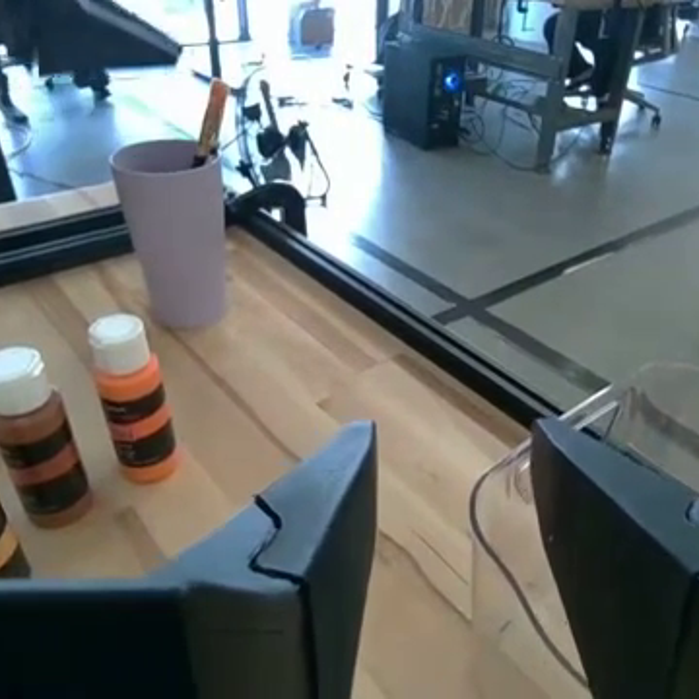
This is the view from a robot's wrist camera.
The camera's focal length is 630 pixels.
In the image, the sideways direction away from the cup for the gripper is right.
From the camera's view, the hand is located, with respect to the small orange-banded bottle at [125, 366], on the right.
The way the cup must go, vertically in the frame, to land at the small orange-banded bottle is down.
